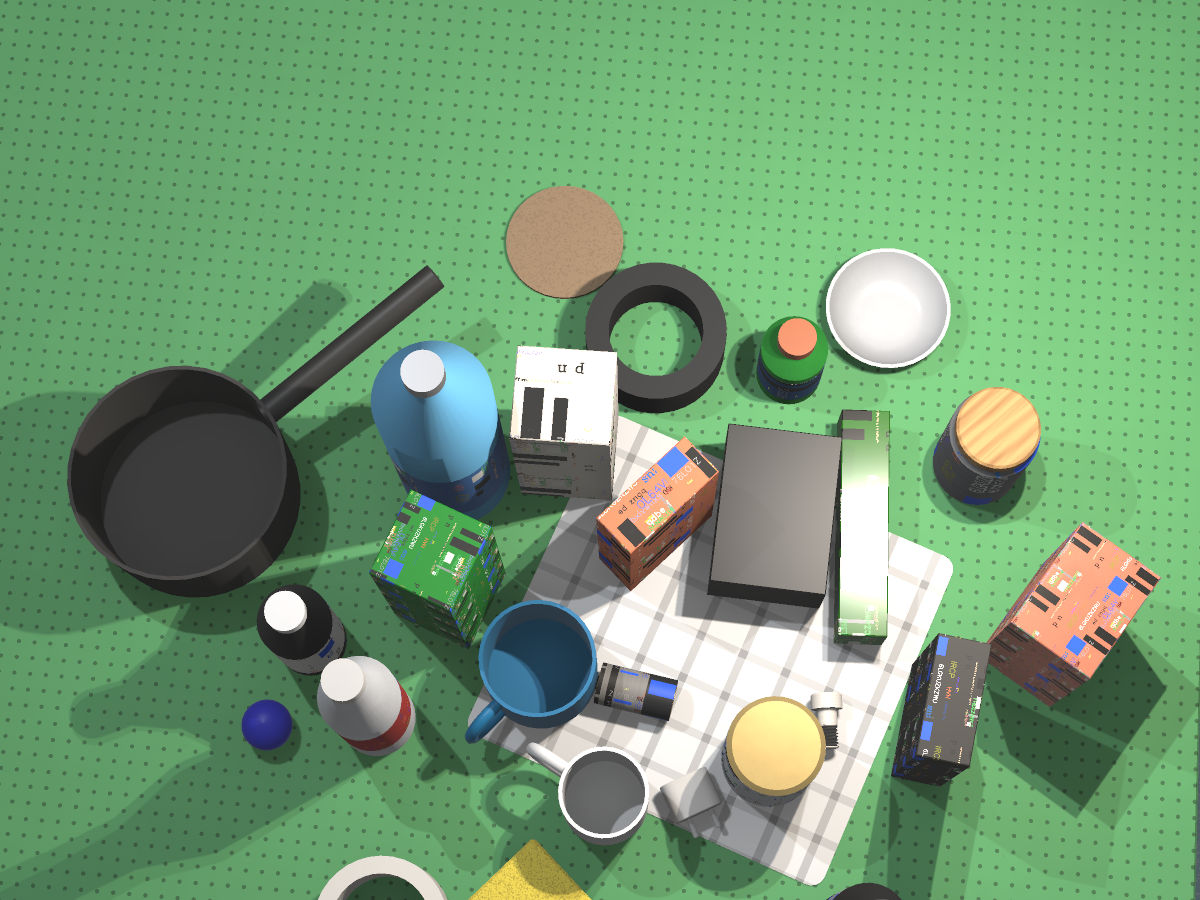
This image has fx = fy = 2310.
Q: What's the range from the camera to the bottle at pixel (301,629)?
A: roughly 5.6 ft
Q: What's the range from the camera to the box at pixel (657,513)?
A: roughly 5.6 ft
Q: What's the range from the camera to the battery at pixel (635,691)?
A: roughly 5.9 ft
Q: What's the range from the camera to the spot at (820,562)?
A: roughly 5.9 ft
